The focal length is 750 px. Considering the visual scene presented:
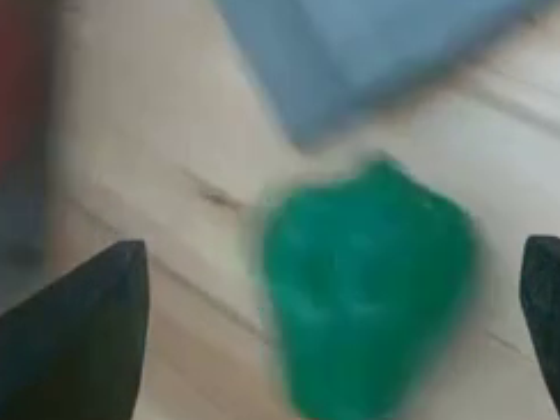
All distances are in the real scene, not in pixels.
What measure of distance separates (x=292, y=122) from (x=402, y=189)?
2.10 inches

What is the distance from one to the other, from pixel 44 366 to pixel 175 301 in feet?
0.47

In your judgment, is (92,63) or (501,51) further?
(92,63)

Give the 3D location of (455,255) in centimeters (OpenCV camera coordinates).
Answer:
(3.5, 0.9, 15.0)

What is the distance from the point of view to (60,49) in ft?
0.76

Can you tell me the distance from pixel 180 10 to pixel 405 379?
129 mm

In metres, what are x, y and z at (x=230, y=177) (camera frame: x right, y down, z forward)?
(-0.014, -0.009, 0.209)

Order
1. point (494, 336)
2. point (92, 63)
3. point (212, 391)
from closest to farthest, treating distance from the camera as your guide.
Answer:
point (494, 336) → point (212, 391) → point (92, 63)

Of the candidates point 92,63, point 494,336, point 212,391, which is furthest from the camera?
point 92,63

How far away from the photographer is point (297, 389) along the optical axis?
0.16m

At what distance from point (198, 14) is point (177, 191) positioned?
5.4 cm

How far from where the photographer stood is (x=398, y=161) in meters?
0.19

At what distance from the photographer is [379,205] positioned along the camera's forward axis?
0.15 metres

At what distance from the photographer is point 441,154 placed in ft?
0.61

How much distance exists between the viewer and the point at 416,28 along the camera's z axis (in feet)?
0.59

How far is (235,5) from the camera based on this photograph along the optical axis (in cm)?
21.0

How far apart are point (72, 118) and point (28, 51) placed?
1.03 inches

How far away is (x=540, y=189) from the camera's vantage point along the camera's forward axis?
0.18 m

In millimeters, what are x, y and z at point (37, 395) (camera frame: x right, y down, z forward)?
(-22, 17, 68)

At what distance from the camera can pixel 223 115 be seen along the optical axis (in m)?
0.21

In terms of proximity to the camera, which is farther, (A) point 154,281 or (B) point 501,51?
(A) point 154,281

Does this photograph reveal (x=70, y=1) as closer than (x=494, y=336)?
No

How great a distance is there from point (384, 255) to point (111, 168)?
10.9 cm
